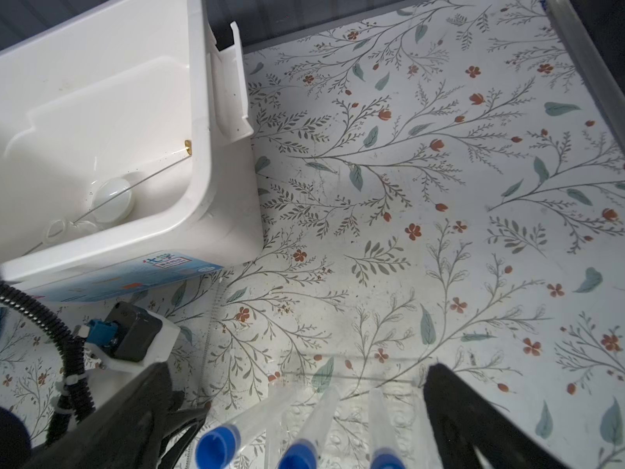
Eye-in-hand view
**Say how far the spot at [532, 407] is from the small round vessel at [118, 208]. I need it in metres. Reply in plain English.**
I'd say 0.492 m.

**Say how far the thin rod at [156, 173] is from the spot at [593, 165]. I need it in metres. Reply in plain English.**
I'd say 0.524 m.

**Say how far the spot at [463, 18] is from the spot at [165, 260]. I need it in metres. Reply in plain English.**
I'd say 0.464 m.

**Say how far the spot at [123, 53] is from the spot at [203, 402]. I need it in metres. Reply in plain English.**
I'd say 0.352 m.

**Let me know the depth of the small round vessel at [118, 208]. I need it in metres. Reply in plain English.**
0.344 m from the camera.

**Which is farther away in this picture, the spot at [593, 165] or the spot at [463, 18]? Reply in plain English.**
I think the spot at [463, 18].

